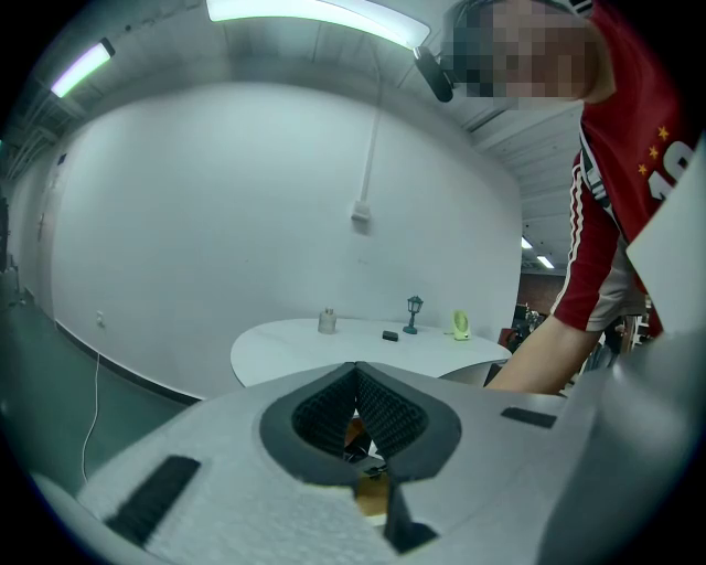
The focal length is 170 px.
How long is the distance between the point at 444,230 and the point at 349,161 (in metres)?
0.774

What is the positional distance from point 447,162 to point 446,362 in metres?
1.409

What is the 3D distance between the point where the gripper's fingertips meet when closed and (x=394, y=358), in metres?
0.462

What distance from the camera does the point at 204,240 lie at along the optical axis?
66.4cm

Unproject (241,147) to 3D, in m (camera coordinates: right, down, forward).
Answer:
(-0.617, -0.740, 0.665)

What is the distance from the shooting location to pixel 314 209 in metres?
0.819

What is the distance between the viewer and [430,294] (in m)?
1.057

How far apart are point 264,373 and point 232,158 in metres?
1.043

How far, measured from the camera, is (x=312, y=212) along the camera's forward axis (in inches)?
32.13

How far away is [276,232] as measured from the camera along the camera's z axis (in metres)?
0.774

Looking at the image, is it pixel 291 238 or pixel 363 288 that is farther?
pixel 363 288

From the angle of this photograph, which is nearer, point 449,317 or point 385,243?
point 385,243

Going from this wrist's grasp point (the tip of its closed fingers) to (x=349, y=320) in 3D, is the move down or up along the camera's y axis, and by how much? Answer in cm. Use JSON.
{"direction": "down", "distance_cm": 15.7}

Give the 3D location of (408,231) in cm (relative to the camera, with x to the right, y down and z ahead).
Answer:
(34.6, -31.0, 97.9)

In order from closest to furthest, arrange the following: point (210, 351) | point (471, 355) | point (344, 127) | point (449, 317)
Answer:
point (471, 355)
point (210, 351)
point (344, 127)
point (449, 317)

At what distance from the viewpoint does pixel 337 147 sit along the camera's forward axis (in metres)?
0.820

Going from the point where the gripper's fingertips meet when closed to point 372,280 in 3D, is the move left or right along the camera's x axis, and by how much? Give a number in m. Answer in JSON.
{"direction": "right", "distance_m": 0.102}

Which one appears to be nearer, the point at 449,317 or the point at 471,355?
the point at 471,355

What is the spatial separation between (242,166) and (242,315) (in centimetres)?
79.0

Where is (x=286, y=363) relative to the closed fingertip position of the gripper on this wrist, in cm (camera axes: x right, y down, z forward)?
(-17.4, 15.3, 26.4)

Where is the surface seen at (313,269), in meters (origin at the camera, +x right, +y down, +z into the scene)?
(-0.200, -0.058, 0.839)

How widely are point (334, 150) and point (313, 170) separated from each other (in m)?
0.189

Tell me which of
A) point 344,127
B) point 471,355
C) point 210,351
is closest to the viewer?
point 471,355

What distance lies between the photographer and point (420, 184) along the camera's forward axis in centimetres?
98.8

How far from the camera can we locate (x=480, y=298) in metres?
1.228

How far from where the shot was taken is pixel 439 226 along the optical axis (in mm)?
1047

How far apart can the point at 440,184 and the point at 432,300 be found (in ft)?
2.779
